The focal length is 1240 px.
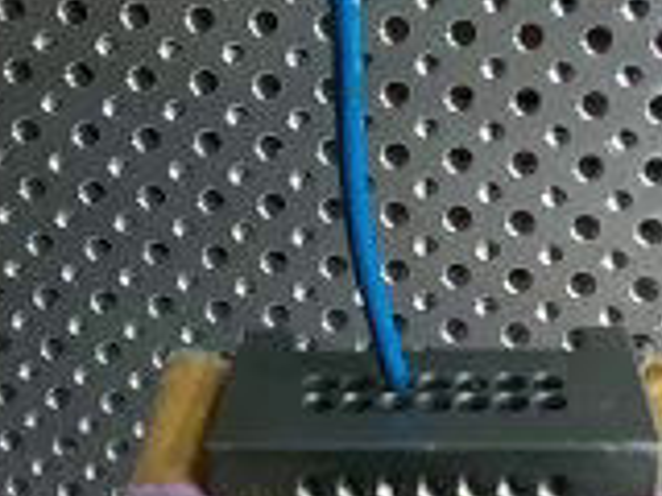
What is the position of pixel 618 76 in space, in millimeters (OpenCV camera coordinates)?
(85, -51, 361)

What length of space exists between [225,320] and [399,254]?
6.7 centimetres

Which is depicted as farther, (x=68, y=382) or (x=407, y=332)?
(x=68, y=382)

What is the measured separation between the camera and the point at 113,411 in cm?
45.0

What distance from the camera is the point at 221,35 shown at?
1.247 feet

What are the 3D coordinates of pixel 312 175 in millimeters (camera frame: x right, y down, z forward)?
(-6, -23, 395)

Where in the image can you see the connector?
[432,415]

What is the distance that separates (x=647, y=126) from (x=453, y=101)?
0.059 meters

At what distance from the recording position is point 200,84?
0.391 m

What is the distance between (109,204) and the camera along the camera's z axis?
413 millimetres

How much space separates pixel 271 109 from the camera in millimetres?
387

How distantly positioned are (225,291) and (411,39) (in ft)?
0.357

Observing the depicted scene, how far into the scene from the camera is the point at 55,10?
1.272 ft

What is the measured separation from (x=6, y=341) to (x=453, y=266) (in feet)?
0.533

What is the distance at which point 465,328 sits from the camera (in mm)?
411

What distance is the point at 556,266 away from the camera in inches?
15.34
